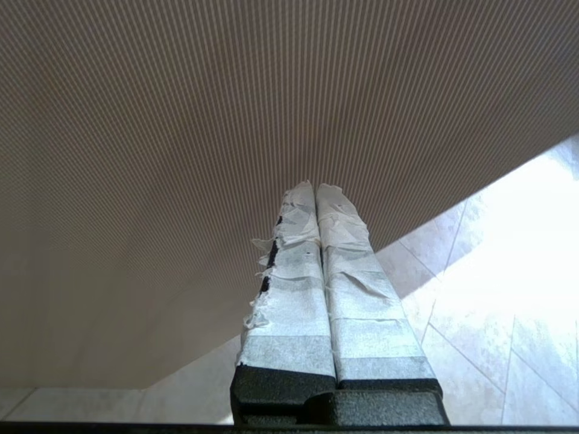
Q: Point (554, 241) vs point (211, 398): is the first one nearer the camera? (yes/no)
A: No.
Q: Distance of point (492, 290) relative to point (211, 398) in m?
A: 1.14 meters.
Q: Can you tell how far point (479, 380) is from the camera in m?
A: 1.18 meters.
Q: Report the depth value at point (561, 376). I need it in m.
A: 1.36 meters.
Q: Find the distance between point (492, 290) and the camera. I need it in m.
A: 1.46 meters.
